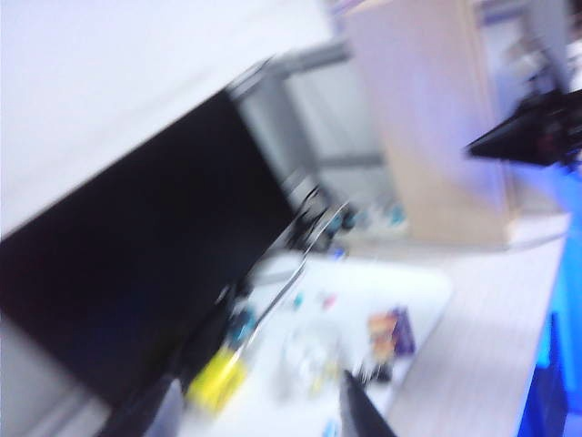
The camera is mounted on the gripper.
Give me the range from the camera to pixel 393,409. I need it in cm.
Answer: 64.4
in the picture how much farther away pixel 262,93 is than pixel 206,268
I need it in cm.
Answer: 24.8
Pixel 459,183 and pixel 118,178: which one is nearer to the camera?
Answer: pixel 118,178
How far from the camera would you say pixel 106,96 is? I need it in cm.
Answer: 75.5
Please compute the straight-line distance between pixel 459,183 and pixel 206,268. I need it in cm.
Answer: 50.3
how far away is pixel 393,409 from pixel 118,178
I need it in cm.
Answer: 55.6
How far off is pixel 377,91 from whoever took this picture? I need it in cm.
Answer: 74.6
